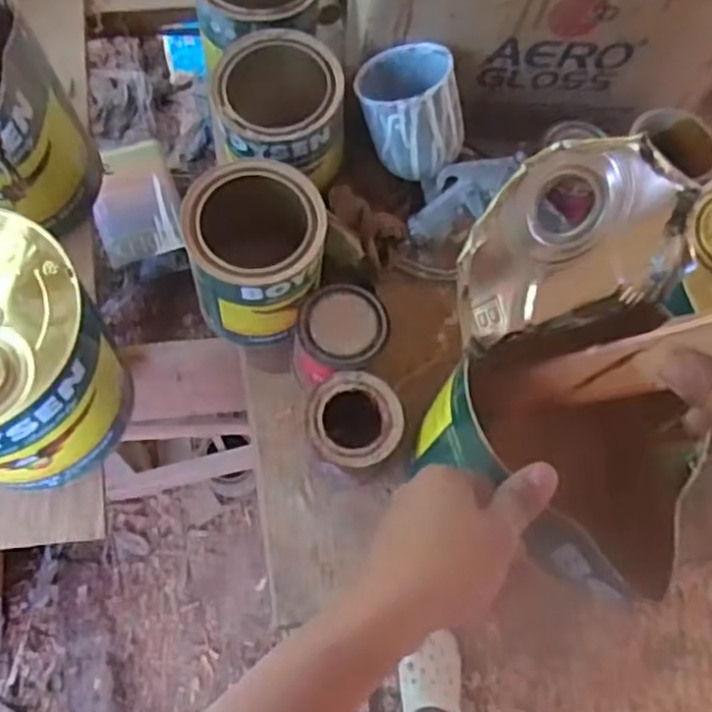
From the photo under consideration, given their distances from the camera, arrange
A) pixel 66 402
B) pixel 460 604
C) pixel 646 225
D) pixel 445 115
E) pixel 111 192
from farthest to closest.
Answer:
pixel 111 192, pixel 445 115, pixel 66 402, pixel 646 225, pixel 460 604

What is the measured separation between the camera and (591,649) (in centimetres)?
125.1

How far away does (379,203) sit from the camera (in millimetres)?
622

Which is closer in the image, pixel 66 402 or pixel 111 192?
pixel 66 402

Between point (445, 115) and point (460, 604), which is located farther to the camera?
point (445, 115)

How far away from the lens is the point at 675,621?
4.259 feet

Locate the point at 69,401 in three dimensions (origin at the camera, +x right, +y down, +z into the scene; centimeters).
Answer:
(-19.7, 3.1, 48.8)

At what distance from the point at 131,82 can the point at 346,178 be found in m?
1.024

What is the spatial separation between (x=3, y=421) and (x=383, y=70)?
16.00 inches

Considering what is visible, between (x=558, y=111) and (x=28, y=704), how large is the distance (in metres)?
1.261

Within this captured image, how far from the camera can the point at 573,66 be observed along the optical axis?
605mm

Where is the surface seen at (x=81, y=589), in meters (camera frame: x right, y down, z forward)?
(-0.458, 0.389, 1.195)

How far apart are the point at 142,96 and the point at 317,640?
4.427 ft

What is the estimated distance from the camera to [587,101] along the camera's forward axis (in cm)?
65.8

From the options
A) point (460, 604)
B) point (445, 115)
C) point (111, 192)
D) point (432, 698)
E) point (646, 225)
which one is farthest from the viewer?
point (111, 192)

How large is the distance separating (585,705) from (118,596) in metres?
0.809

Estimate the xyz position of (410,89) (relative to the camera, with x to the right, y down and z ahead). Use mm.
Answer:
(47, -230, 617)

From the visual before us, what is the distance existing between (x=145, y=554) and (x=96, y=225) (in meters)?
0.595

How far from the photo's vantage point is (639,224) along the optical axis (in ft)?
1.360

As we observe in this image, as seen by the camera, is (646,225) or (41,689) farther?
(41,689)

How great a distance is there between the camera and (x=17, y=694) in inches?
48.92

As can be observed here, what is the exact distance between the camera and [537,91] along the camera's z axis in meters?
0.637

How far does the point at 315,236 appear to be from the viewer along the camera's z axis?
526mm
